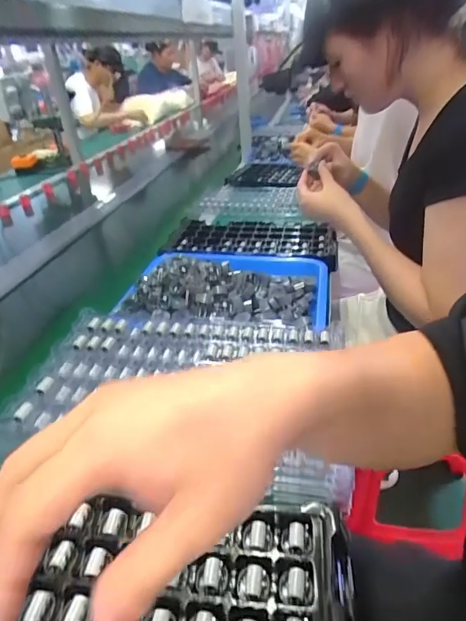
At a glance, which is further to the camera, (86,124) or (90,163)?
(86,124)

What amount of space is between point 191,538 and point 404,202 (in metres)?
0.681

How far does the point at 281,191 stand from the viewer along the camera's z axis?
1247 millimetres

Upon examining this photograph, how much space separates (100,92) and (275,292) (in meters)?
2.287

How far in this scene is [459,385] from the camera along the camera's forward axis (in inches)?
12.86

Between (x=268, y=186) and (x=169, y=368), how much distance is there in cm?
90.9

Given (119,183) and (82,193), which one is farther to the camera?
(119,183)

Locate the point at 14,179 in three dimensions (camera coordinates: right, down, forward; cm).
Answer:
(-83.9, -50.3, 165.0)

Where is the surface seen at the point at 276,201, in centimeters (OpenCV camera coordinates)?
(12.1, -30.1, 118.4)

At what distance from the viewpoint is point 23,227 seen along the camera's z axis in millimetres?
1472

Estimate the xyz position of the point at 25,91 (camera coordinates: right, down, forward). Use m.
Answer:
(-0.791, -0.833, 1.635)

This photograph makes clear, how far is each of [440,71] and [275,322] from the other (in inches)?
17.74

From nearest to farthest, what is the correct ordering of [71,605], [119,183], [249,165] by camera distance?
[71,605], [249,165], [119,183]

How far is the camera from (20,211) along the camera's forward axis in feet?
4.607

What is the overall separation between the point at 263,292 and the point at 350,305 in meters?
0.425

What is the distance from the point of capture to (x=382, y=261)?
2.309 feet

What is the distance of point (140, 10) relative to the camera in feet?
2.795

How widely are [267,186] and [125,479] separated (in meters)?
1.218

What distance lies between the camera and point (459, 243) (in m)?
0.584

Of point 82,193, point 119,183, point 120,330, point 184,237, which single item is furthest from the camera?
point 119,183

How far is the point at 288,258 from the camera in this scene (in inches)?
33.09

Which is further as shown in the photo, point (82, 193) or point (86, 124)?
point (86, 124)

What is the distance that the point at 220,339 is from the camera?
1.829ft
